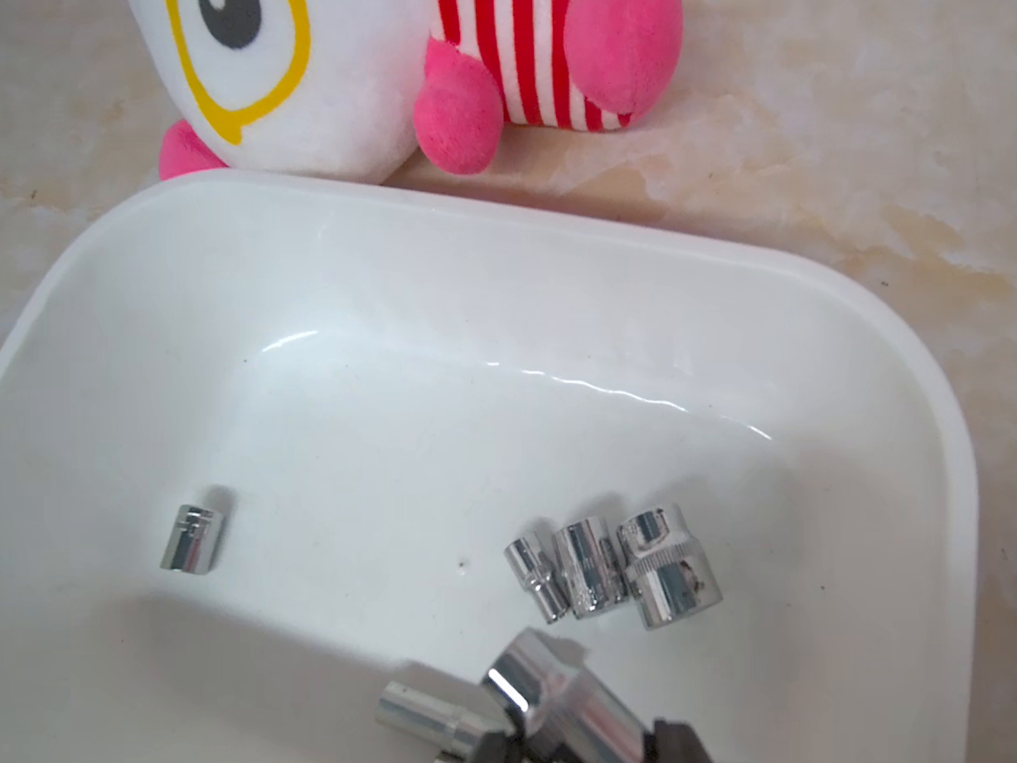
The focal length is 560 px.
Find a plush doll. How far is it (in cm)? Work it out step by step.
Position in the image: (317, 62)
Edge pixels: (159, 72), (672, 72)
Size in the image = 672 − 159 = 513 px
Physical size ≈ 17.8 cm
Depth = focal length × physical size / size in the image = 560 × 17.8 / 513 = 19.4 cm
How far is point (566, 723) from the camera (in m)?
0.092
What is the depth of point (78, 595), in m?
0.178
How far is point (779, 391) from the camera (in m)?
0.161
